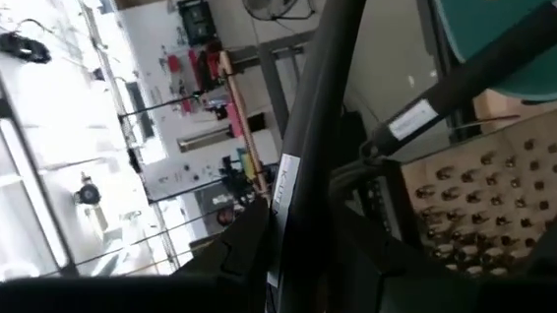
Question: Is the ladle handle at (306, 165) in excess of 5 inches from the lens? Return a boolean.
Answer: False

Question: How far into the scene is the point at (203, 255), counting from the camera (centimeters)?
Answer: About 6.7 centimeters from the camera.

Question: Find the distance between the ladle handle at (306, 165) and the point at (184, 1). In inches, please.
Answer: Roughly 176.4 inches in a straight line.

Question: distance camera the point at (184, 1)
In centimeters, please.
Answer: 394.7 centimeters.

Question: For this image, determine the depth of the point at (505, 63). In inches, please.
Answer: Roughly 6.0 inches.

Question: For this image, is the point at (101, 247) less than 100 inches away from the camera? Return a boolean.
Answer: False

